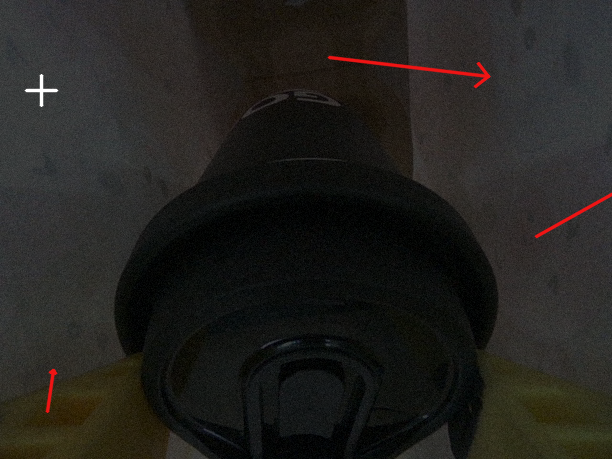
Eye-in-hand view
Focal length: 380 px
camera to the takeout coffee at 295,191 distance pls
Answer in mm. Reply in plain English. The takeout coffee at 295,191 sits about 66 millimetres away.
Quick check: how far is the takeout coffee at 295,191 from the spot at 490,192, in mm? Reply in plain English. Looks like 107 millimetres.
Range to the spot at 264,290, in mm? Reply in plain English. It's 61 millimetres away.
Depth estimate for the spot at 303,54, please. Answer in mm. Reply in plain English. Estimated at 195 millimetres.
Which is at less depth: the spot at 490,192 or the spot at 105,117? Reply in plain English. I'd say the spot at 105,117.
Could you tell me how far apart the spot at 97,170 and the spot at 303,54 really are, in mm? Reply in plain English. Roughly 127 millimetres in a straight line.
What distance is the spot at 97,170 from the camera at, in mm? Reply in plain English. 112 millimetres or so.
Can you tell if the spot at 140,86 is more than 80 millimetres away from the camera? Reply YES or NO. YES
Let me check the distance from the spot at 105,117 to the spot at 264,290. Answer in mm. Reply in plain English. Roughly 93 millimetres.
